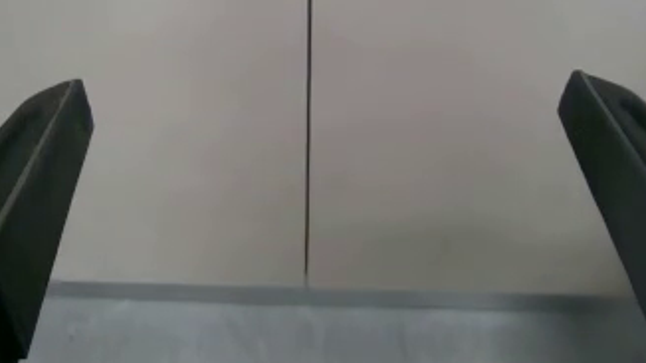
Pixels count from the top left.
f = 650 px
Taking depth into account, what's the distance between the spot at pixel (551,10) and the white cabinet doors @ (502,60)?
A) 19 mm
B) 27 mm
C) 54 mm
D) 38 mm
C
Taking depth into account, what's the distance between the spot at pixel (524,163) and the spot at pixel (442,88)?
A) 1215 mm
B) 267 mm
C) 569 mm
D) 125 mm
D
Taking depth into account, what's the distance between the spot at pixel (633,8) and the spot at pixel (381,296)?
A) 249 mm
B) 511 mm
B
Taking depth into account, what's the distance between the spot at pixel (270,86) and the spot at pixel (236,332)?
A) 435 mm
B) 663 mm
A
